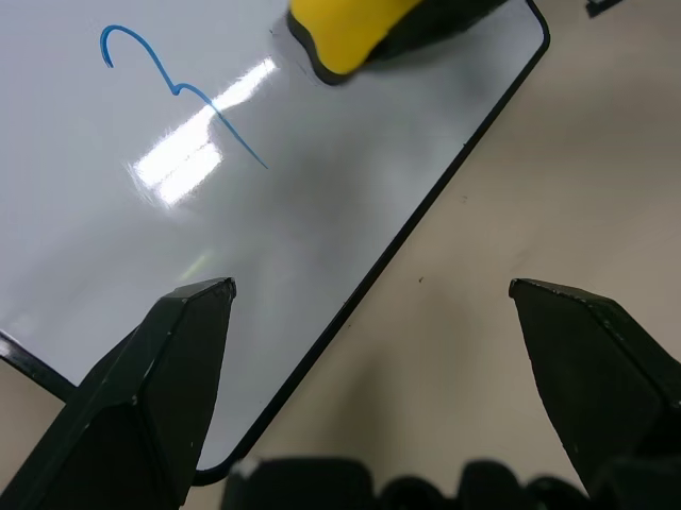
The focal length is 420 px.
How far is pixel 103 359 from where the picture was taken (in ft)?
0.213

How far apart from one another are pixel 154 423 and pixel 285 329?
0.292 ft

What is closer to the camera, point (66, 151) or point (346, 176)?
point (66, 151)

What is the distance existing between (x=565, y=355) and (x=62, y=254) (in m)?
0.136

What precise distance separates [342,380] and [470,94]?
14.7 centimetres

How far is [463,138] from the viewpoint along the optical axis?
0.196 m

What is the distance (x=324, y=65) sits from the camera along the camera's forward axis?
0.170m

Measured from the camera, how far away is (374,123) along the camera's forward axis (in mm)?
179

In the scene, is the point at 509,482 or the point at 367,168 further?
the point at 367,168

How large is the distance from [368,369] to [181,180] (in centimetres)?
9.7

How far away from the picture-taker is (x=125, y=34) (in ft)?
0.455

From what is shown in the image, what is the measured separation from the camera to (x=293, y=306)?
0.501 feet

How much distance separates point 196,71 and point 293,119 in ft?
0.126

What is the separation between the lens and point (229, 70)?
0.155m

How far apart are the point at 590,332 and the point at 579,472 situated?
2.6 centimetres

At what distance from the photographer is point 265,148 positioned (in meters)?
0.158

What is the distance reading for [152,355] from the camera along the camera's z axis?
0.064 meters

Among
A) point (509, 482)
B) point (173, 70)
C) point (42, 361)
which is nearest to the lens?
point (509, 482)

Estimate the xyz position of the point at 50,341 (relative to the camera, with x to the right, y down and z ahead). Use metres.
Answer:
(-0.084, 0.024, 0.120)

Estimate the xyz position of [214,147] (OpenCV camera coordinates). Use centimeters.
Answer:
(-4.5, -4.0, 14.9)

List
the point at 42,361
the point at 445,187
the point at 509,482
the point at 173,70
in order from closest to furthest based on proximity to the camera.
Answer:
the point at 509,482
the point at 42,361
the point at 173,70
the point at 445,187

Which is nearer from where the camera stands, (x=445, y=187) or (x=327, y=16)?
(x=327, y=16)

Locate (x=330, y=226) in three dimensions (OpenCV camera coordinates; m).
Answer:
(-0.004, -0.012, 0.164)
